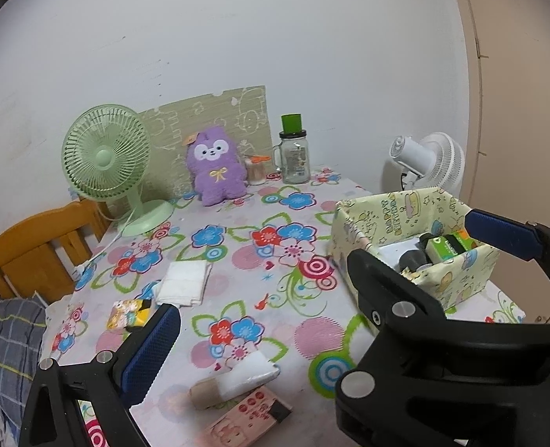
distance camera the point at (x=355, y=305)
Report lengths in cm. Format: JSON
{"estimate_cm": 28}
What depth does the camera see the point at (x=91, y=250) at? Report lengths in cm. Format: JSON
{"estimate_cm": 67}
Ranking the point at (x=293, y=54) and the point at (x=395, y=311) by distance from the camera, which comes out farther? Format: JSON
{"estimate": "point at (x=293, y=54)"}
